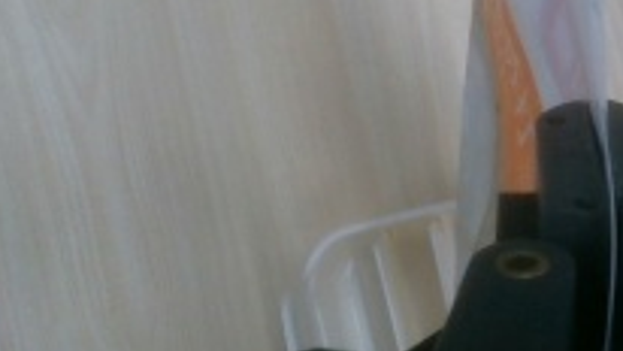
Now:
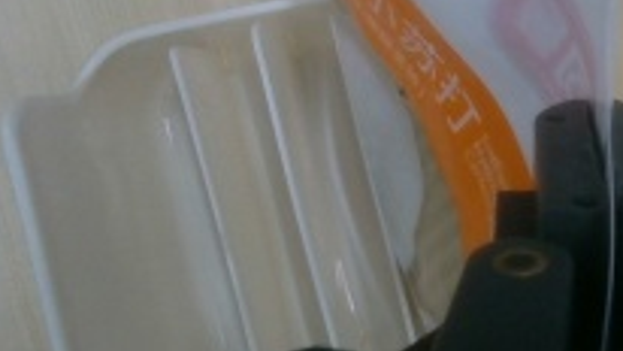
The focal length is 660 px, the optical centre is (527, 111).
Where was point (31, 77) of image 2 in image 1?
[251, 251]
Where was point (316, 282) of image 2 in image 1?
out of view
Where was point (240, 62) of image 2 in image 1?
[401, 236]
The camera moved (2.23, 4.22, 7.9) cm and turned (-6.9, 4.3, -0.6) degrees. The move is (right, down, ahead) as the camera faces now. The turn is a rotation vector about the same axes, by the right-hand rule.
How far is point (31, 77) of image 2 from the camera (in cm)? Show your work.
Match in image 1: (251, 251)
Lens distortion: small
With the camera's turn undone = (251, 251) rotated by (6.9, -4.3, 0.6) degrees = (195, 170)
Disparity in x = 195 - 31 = 164 px
Pixels from centre = 195 - 527 = -332 px
Depth = (focal length × move right - pixels from centre × move ahead) / disparity = (660 × 2.23 - (-332) × 7.9) / 164 = (1471.8 - (-2622.8)) / 164 = 4094.6 / 164 = 25.0 cm
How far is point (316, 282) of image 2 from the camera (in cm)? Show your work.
Match in image 1: out of view, so can't triangulate
Estimated depth ≈ 26.7 cm
